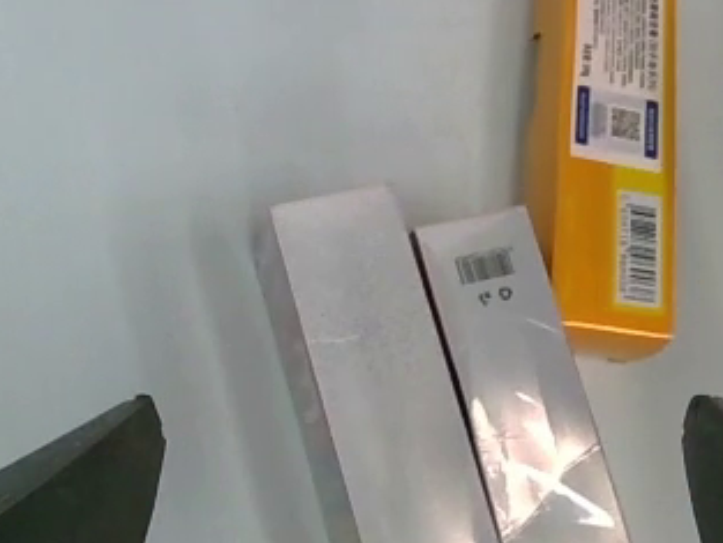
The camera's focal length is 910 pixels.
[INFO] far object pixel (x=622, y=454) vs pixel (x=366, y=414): Pixel (x=622, y=454)
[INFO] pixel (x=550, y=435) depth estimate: 27.4 centimetres
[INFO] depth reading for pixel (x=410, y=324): 27.5 centimetres
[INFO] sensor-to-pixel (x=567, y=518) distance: 26.7 centimetres
